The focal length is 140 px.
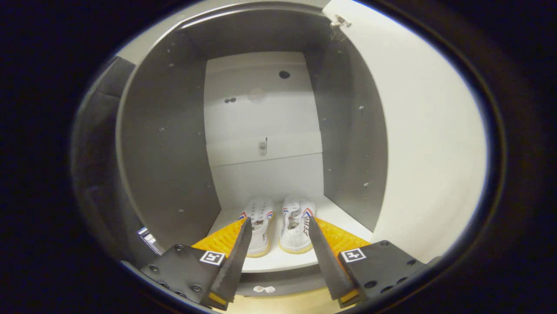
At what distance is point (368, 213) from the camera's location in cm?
21.7

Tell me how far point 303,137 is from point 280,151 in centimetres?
8.3

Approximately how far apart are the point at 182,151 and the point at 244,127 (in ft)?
0.64

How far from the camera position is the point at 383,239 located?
0.16 metres

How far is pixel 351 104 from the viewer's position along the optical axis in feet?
0.76

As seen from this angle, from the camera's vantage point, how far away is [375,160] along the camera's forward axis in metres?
0.20

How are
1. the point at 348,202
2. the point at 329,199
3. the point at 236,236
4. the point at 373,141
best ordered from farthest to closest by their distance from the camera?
the point at 329,199
the point at 348,202
the point at 373,141
the point at 236,236

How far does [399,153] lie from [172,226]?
0.34 meters

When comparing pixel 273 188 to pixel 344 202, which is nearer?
pixel 344 202

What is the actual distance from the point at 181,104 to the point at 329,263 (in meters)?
0.36

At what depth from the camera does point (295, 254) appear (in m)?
0.18

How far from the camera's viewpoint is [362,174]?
23.9 cm

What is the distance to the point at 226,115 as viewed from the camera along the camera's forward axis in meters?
0.36

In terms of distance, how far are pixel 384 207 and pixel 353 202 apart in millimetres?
104

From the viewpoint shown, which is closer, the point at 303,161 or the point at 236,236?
the point at 236,236

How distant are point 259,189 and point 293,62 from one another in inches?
19.24

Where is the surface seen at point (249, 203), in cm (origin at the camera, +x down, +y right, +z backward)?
(13.0, -9.1, -37.6)

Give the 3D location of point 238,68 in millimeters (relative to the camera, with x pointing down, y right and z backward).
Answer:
(-340, -140, -340)

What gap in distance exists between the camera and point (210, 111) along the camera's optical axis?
0.35 meters

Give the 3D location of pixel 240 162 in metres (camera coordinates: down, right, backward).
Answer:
(-0.002, -0.118, -0.389)

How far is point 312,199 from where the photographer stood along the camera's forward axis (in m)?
0.43

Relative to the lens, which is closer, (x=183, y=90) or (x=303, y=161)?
(x=183, y=90)

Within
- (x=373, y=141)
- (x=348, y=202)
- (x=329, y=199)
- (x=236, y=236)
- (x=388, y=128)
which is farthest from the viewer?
(x=329, y=199)
